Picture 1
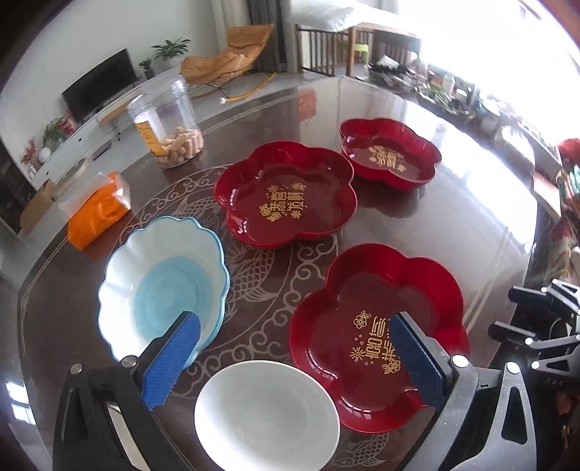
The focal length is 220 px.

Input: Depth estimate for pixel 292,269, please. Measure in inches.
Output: That's 9.8 inches.
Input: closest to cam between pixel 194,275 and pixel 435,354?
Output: Pixel 435,354 is in front.
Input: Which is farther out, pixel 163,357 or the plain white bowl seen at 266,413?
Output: The plain white bowl seen at 266,413 is the farther one.
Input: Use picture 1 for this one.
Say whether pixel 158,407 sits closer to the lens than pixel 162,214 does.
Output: Yes.
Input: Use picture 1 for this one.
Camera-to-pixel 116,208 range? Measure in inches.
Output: Pixel 116,208 sits about 11.6 inches away.
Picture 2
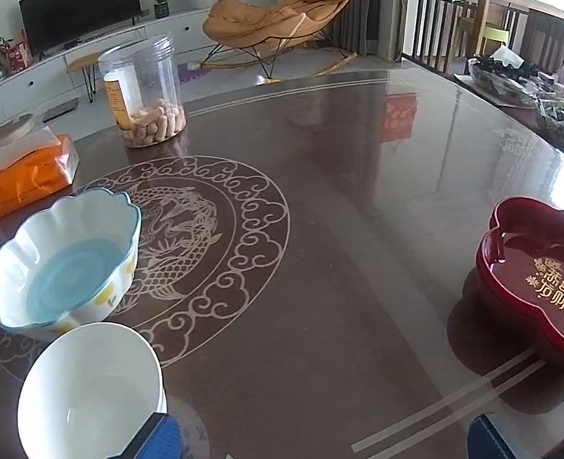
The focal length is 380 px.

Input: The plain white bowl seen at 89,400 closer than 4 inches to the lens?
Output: No.
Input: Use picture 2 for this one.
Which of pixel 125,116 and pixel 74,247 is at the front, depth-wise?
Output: Pixel 74,247 is nearer the lens.
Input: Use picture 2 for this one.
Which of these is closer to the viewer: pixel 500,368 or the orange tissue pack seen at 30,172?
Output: Pixel 500,368 sits closer.
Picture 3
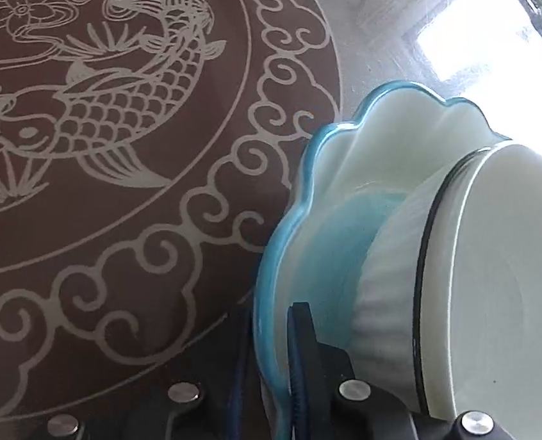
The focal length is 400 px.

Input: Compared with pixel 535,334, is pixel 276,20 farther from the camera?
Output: Yes.
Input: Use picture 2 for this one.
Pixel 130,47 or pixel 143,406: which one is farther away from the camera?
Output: Pixel 130,47, I'd say.
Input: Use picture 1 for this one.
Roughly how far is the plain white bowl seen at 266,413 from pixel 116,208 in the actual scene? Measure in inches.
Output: Around 15.1 inches.
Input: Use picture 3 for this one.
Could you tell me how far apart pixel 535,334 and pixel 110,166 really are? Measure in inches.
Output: 7.2 inches
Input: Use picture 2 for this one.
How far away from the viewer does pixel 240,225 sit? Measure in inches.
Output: Estimated at 15.4 inches.
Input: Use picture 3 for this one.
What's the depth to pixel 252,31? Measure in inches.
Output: About 7.4 inches.
